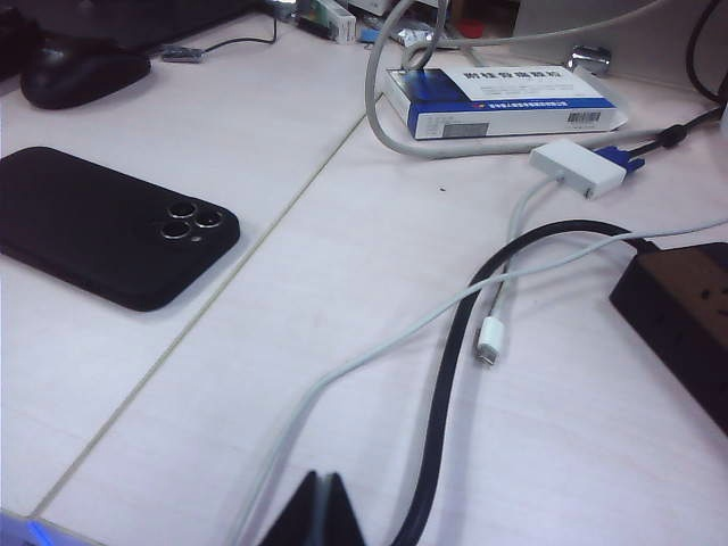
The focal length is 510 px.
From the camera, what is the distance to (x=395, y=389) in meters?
0.239

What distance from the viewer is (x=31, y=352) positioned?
23.8 cm

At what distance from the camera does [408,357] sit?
0.834ft

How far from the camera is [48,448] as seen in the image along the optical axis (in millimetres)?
205

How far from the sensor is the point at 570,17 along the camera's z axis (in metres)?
0.572

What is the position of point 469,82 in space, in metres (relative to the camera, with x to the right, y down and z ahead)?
(0.087, -0.175, 0.471)

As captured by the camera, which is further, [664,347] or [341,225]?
[341,225]

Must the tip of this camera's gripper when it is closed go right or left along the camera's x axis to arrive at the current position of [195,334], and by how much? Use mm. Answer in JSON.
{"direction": "left", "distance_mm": 78}

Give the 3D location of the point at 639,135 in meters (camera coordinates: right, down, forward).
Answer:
(0.239, -0.124, 0.466)

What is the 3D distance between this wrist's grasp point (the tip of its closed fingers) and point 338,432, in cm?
12.9

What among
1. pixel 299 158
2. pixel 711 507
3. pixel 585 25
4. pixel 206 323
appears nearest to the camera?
pixel 711 507

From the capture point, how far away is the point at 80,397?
223 millimetres

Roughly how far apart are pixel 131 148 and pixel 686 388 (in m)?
0.383

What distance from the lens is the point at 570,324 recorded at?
0.922 ft

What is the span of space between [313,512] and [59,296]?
0.775ft

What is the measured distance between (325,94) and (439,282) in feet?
0.872

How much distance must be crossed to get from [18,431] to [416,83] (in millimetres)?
386

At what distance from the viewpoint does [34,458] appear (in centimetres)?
20.1

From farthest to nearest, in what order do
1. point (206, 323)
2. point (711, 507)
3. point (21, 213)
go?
point (21, 213) > point (206, 323) > point (711, 507)

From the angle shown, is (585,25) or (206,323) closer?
(206,323)

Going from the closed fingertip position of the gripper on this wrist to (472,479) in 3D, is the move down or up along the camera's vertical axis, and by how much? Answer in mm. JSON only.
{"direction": "down", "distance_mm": 45}

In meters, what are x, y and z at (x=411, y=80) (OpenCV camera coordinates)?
(0.034, -0.174, 0.464)

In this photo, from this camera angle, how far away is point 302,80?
1.650 feet

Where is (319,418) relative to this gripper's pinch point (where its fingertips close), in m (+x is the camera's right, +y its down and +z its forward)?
(-0.015, 0.025, 0.130)

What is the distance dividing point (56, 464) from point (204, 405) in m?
0.057

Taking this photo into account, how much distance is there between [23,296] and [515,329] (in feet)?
0.834

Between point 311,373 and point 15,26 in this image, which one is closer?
point 311,373
